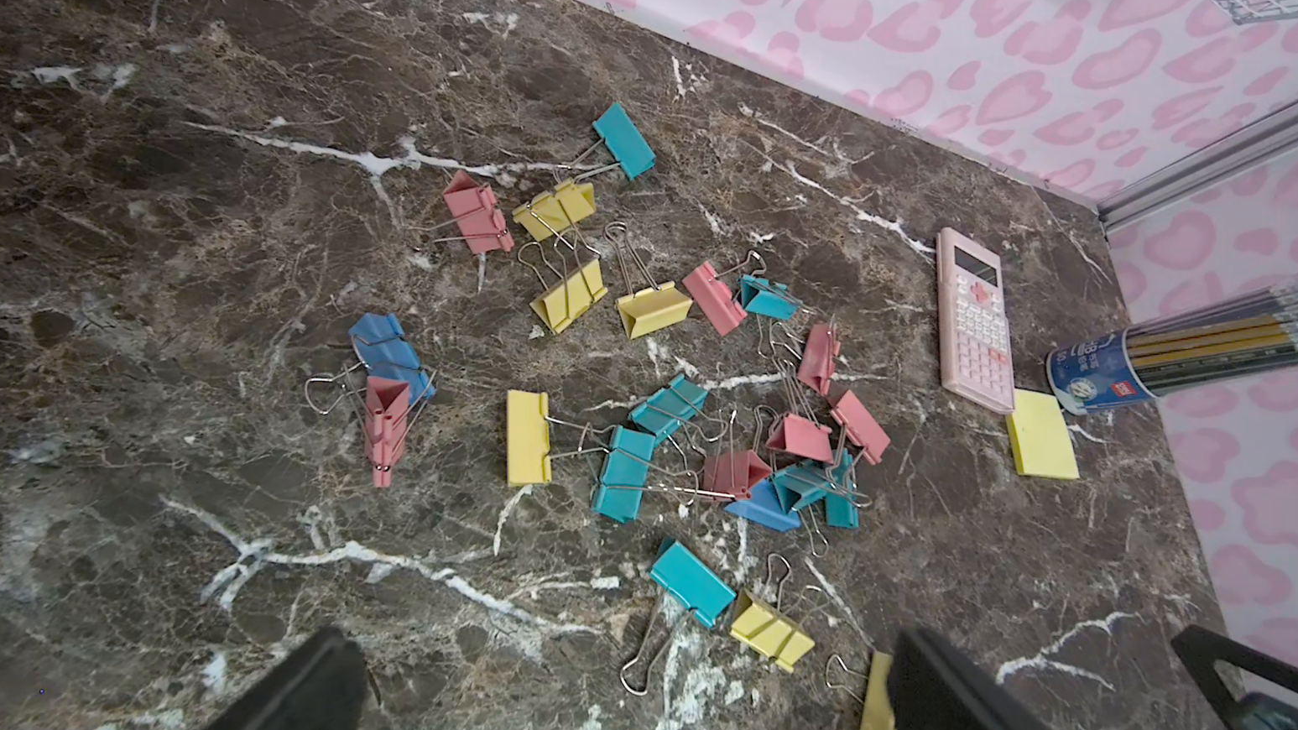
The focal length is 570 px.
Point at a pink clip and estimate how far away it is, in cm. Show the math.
Location: (708, 291)
Edge pixels: (694, 269), (735, 326)
Size in the image = sqrt((735 - 694)**2 + (326 - 269)**2) = 70 px
Physical size ~ 5.0 cm
Depth = focal length * physical size / size in the image = 570 * 5.0 / 70 = 40.7 cm
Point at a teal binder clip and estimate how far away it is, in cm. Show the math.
Location: (764, 299)
Edge pixels: (740, 291), (801, 305)
Size in the image = sqrt((801 - 740)**2 + (305 - 291)**2) = 63 px
Physical size ~ 5.1 cm
Depth = focal length * physical size / size in the image = 570 * 5.1 / 63 = 46.1 cm
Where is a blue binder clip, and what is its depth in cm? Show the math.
Location: (685, 578)
Edge pixels: (661, 555), (721, 611)
Size in the image = sqrt((721 - 661)**2 + (611 - 555)**2) = 82 px
Physical size ~ 5.0 cm
Depth = focal length * physical size / size in the image = 570 * 5.0 / 82 = 34.8 cm
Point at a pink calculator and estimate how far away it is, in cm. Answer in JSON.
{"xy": [977, 362], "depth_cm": 51.9}
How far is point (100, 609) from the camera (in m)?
0.247
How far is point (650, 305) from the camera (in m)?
0.398
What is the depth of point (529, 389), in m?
0.356
